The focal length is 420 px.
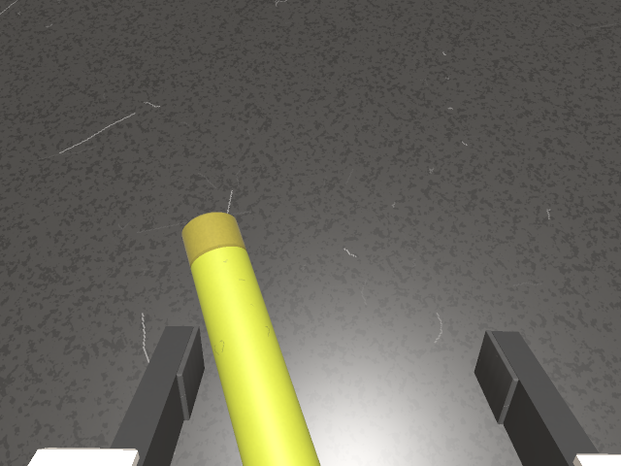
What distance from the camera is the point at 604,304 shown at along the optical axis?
0.13m

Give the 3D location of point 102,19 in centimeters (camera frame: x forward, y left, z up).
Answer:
(19.7, 9.8, 10.1)

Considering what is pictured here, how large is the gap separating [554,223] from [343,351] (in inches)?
3.32

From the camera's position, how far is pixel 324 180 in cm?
15.1

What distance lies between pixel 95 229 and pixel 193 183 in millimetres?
36

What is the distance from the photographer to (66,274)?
0.13 meters

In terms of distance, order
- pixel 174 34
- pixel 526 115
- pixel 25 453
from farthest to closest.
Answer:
pixel 174 34, pixel 526 115, pixel 25 453

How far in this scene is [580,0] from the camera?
19.9cm

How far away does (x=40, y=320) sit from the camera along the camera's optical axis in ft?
0.42

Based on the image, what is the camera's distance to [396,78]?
0.575 ft

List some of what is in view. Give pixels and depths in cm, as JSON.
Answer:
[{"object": "marker", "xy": [245, 347], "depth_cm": 10.5}]

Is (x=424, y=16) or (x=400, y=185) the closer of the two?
(x=400, y=185)

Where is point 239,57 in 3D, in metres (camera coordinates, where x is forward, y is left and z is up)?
(0.183, 0.031, 0.077)

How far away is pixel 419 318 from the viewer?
0.12 m

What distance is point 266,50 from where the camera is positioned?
0.18m

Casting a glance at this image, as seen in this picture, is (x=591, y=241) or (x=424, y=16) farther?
(x=424, y=16)

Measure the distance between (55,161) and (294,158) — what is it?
9.0cm

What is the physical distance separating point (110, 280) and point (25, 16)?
6.04 inches
